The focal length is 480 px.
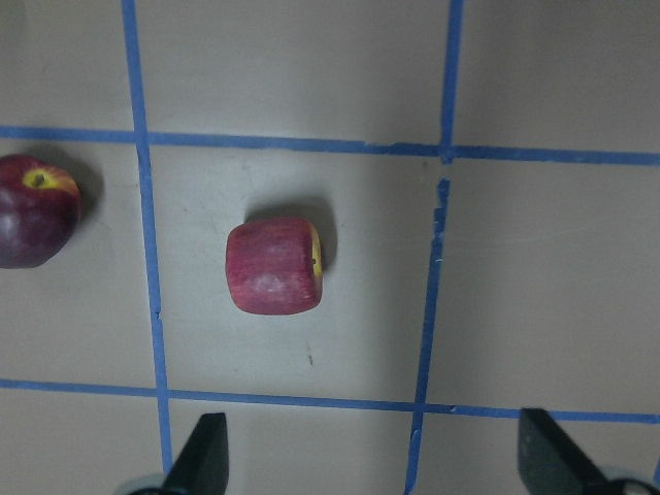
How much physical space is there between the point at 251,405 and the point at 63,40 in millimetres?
343

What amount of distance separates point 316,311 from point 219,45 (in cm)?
22.7

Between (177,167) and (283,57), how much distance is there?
0.120 meters

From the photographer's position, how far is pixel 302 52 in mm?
355

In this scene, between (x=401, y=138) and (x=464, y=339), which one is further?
(x=464, y=339)

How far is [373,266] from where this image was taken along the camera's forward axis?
40.6cm

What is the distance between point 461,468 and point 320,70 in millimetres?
391

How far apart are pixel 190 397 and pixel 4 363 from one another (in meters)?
0.176

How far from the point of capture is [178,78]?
36.3cm

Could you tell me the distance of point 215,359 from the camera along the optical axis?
1.439 ft

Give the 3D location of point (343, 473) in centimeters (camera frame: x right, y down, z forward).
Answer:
(1.1, 22.3, 47.5)

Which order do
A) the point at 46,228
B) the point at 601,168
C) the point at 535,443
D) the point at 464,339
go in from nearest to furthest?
1. the point at 535,443
2. the point at 46,228
3. the point at 601,168
4. the point at 464,339

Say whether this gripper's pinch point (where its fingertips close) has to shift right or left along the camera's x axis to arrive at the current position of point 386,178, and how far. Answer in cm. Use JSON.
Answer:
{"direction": "right", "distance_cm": 3.0}

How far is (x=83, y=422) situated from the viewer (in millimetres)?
464

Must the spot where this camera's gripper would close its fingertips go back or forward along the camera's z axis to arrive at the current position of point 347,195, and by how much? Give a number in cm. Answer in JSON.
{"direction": "forward", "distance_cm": 22.7}

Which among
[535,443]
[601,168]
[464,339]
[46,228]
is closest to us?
[535,443]

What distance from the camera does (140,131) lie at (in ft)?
1.235

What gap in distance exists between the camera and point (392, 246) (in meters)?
0.400

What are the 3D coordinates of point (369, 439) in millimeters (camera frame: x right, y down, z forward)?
(36, 184, 461)

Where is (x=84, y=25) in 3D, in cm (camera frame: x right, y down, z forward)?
(-18.4, -16.6, 35.3)

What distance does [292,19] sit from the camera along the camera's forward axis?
1.142 feet

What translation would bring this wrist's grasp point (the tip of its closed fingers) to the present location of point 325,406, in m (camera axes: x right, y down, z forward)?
(-0.019, 0.091, 0.291)

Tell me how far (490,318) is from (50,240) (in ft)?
1.174

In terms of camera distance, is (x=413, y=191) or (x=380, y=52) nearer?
(x=380, y=52)

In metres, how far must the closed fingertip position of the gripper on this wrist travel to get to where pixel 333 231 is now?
0.248

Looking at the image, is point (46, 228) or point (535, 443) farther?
point (46, 228)

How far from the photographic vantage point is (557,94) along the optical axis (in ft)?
1.173
